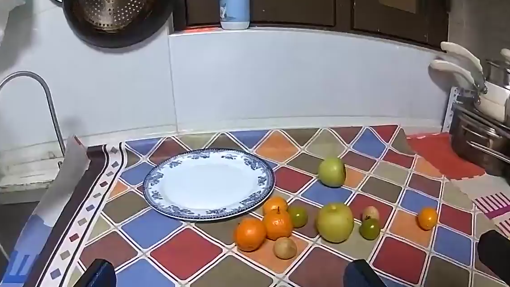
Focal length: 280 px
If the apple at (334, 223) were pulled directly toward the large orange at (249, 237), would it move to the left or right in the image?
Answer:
Left.
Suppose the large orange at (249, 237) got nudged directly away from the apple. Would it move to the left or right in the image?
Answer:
Left.
